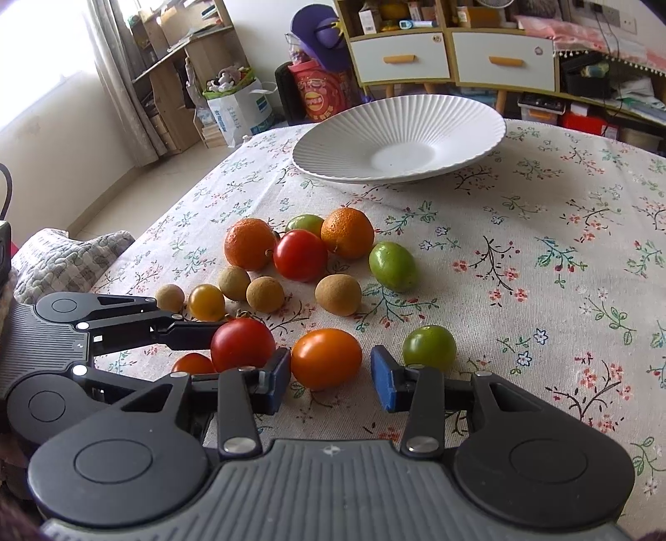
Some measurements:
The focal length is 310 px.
range to the oval orange tomato at <326, 358> (centimetres)	14.4
distant one of the small green tomato at <430, 348>, the surface at <200, 177>	surface at <200, 177>
line length the small green tomato at <430, 348> to the oval orange tomato at <326, 358> (centimetres)	5.0
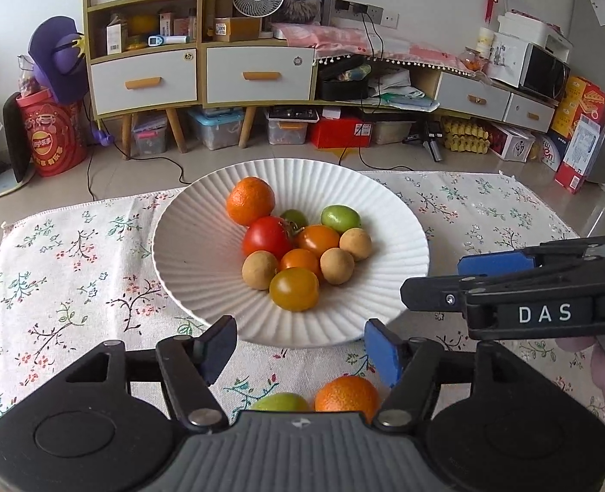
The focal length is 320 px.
range to the surface at <316, 129> (centimetres)	114.2
distant one of the white plate at <189, 256>, the surface at <270, 119>	surface at <270, 119>
line length the white plate at <189, 256> to the surface at <316, 129> (centimetres)	102.8
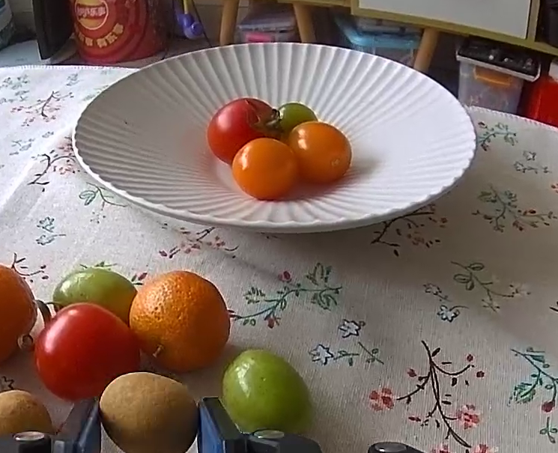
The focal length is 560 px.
range to the surface at <545, 132> (centimetres)	36.8
distant one of the surface at <61, 391>, the surface at <132, 139>	surface at <132, 139>
line length the surface at <545, 132> to the surface at <132, 139> (centimetres)	28.5
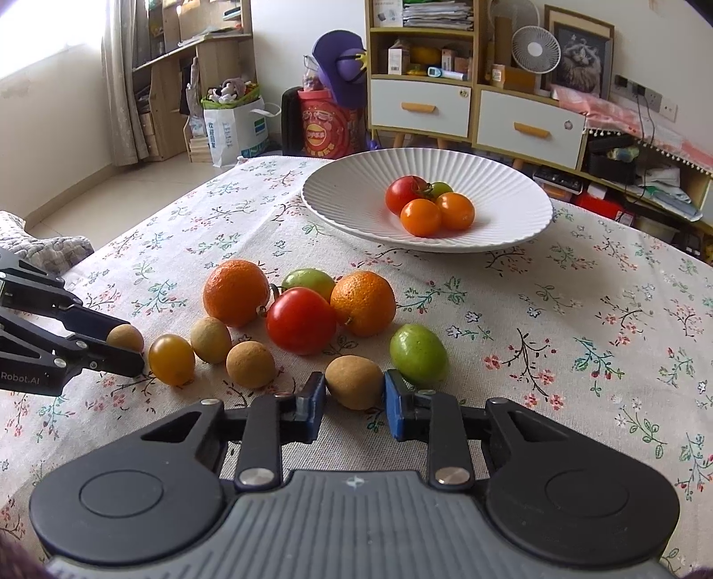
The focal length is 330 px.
range to the surface at <380, 177> (centimetres)	31.1
distant one of the surface at <293, 31>, the green fruit at <418, 354>	surface at <293, 31>
line length the green fruit at <418, 354> to the surface at <494, 365> (centimetres)	5.1
